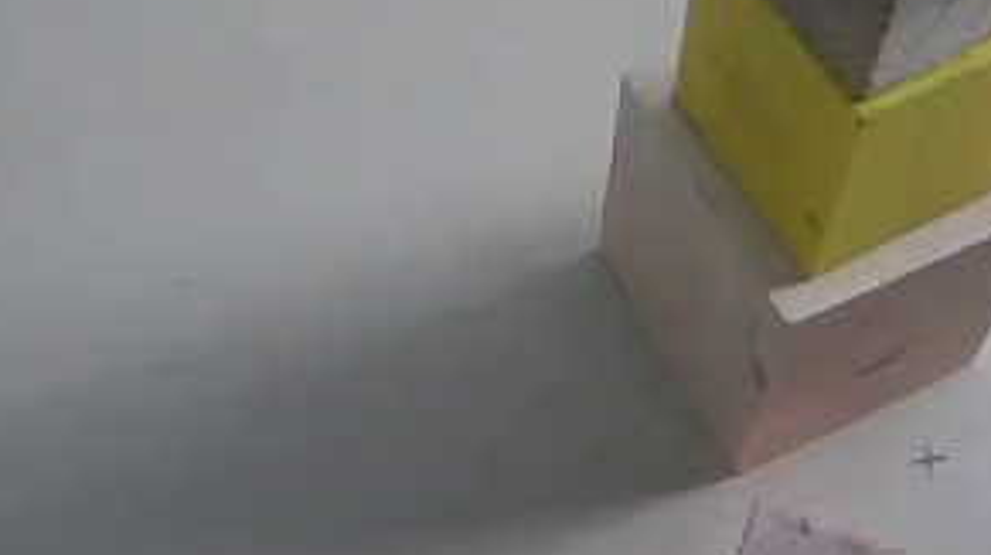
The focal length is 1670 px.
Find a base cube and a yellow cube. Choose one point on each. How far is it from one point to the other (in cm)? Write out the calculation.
Base cube: pixel (784, 355), depth ≈ 39.2 cm
Yellow cube: pixel (836, 168), depth ≈ 35.1 cm
Gap across the image ≈ 4.2 cm
Depth gap = 39.2 - 35.1 = 4.1 cm
Straight-line distance = √(gap across the image² + depth gap²) = √(4.2² + 4.1²) = 5.9 cm
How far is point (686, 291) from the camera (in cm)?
42.4
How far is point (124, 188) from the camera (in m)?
0.463
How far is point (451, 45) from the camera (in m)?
0.505
